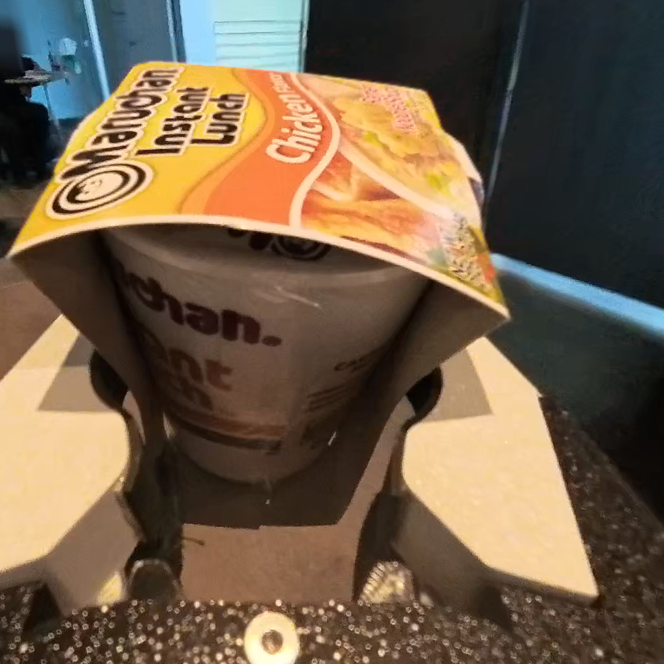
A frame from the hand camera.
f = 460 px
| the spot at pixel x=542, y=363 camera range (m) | 1.91 |
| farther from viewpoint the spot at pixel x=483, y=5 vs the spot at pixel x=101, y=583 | spot at pixel x=483, y=5 |
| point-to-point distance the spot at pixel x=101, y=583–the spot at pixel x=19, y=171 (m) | 4.37 |
